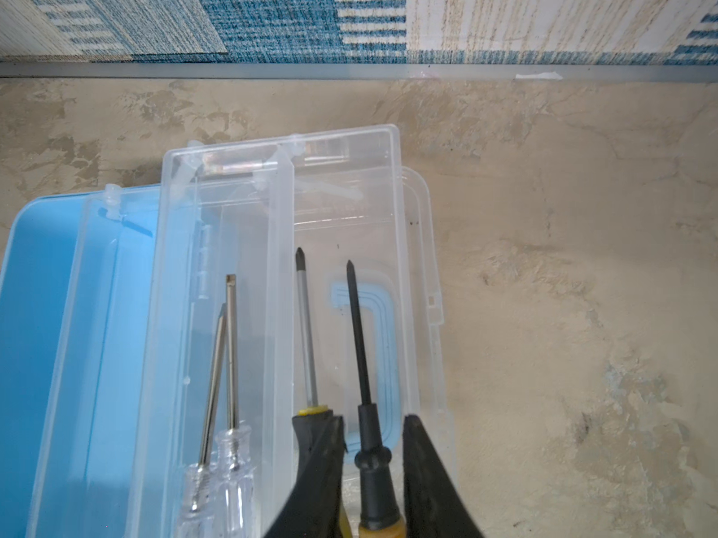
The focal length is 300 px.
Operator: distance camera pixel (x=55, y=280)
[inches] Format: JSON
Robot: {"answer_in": 10.6}
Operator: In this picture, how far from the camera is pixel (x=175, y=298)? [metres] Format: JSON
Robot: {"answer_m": 0.157}
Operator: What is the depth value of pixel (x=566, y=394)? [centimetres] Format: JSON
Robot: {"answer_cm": 22.5}
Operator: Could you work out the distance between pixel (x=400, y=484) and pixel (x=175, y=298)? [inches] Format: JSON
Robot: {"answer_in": 7.8}
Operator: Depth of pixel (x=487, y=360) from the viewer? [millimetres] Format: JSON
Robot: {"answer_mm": 239}
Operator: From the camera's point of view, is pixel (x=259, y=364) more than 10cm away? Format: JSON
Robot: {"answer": true}
